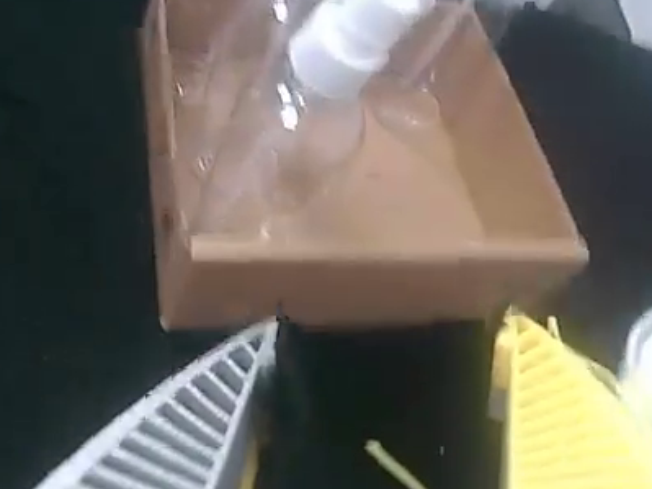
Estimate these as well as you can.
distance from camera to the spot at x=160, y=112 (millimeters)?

291 mm.

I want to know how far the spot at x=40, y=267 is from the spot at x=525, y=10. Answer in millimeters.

350 mm.

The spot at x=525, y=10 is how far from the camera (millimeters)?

474 mm.

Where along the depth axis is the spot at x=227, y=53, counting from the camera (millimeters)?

304 mm.

